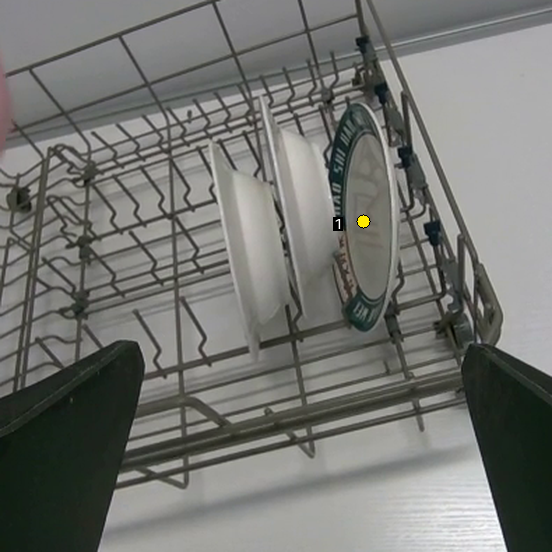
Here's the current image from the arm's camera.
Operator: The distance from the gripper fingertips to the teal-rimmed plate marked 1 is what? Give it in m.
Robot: 0.326 m
